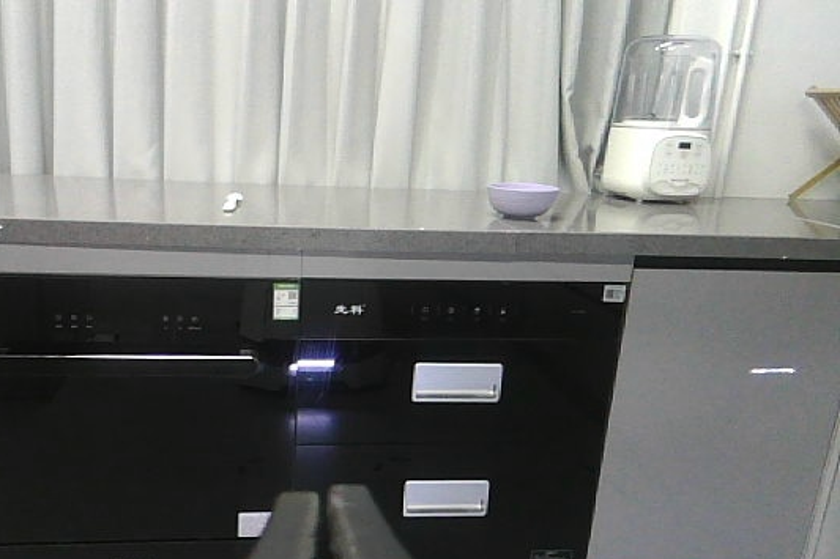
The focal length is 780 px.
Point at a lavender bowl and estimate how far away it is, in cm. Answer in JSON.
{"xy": [519, 200], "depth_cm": 142.4}
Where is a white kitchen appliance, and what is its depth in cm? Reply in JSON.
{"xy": [642, 161], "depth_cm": 168.2}
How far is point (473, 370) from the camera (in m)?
1.386
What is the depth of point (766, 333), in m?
1.441
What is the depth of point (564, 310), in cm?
136.2
